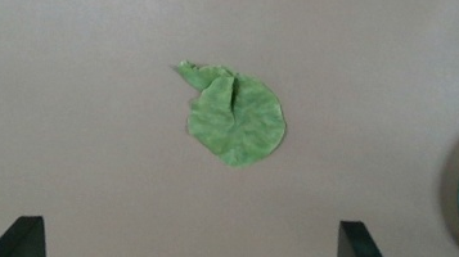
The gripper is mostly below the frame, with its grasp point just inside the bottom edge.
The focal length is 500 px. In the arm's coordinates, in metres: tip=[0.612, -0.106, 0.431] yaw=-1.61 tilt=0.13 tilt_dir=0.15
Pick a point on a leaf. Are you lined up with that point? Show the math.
Leaf: pixel (235, 118)
Where the gripper would land: (225, 124)
Error right in the picture ≈ 0.013 m
Error up in the picture ≈ 0.006 m
Picture right, in the arm's axes = (cos(yaw), sin(yaw)) = (cos(-1.61), sin(-1.61)) = (-0.039, -0.999)
Picture up, in the arm's axes = (-sin(yaw), cos(yaw)) = (0.999, -0.039)
Move = error right × picture right + error up × picture up = 0.013 × (-0.039, -0.999) + 0.006 × (0.999, -0.039) = (0.005, -0.013) m
Goal = tip + move = (0.612, -0.106) + (0.005, -0.013) = (0.617, -0.119) m
Length of the move = √(0.005² + (-0.013)²) = 0.014 m
Lined up (within 0.02 m)? 0.014 < 0.02, so yes
